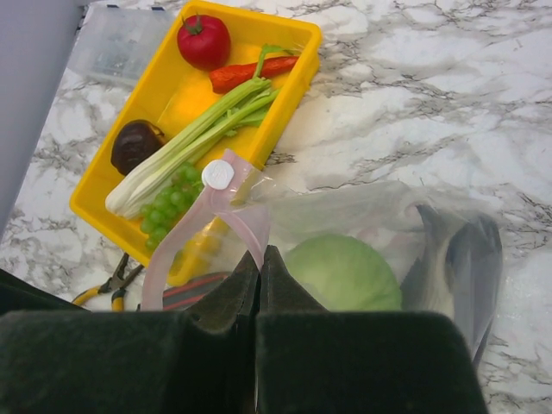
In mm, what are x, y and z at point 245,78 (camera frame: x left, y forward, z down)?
(48, 487, -189)

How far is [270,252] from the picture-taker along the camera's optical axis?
135mm

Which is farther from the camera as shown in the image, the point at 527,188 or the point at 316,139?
the point at 316,139

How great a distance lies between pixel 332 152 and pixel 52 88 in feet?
2.169

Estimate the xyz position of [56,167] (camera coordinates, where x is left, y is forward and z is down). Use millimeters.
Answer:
(415, 627, -77)

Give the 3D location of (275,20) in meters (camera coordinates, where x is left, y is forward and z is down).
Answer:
(0.004, 0.451, -0.253)

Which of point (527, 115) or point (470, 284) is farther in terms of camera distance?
point (527, 115)

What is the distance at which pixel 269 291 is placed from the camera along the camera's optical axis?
3.64 inches

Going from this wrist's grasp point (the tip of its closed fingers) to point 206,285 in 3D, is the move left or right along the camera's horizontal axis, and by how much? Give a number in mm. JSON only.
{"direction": "left", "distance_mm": 86}

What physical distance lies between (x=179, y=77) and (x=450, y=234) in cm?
46.5

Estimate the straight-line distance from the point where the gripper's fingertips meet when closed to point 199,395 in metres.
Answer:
0.103

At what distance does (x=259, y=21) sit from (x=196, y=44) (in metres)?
0.099

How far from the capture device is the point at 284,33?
0.460 metres

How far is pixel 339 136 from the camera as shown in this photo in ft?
1.457

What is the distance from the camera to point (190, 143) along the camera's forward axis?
0.481 meters

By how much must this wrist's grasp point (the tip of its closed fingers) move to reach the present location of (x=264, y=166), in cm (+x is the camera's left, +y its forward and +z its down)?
(1.3, 32.2, -7.9)

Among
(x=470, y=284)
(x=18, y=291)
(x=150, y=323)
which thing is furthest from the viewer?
(x=470, y=284)

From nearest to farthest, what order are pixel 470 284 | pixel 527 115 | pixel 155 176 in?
1. pixel 470 284
2. pixel 527 115
3. pixel 155 176

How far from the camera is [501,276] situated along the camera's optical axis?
341 mm

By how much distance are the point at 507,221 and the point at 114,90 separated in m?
0.655

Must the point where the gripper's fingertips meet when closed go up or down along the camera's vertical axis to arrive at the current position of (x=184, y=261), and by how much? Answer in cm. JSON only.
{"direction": "down", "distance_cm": 4.4}

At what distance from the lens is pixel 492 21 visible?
413 mm

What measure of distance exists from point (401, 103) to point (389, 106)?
1.5 cm

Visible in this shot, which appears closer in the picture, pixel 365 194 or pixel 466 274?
pixel 466 274

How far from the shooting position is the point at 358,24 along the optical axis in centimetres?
47.8

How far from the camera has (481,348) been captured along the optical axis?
330 mm
